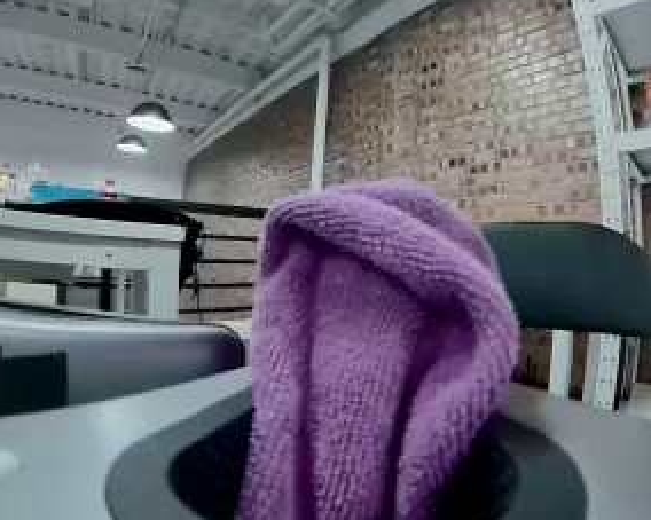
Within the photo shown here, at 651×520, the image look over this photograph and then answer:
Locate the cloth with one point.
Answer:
(374,349)

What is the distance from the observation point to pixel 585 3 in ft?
2.205

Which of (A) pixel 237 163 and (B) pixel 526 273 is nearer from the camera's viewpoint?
(B) pixel 526 273

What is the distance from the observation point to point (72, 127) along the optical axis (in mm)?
5165

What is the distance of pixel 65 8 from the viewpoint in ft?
8.170

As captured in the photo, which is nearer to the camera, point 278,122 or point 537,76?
point 537,76

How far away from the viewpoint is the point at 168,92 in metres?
4.959

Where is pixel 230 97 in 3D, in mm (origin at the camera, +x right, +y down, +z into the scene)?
(-1535, -2488, 4933)

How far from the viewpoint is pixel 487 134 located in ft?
5.409

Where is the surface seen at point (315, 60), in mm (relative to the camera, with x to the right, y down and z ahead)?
(-128, -1909, 2973)

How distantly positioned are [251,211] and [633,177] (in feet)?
7.781

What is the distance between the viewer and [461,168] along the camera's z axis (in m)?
1.795

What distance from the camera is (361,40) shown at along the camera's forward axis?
245.8 cm

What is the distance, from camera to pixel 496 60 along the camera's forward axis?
1550 mm

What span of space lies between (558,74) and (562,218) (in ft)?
2.346

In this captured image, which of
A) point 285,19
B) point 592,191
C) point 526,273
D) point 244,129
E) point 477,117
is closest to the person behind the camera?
point 526,273

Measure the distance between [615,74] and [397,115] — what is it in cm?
138.9

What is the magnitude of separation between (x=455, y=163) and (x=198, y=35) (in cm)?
319.7
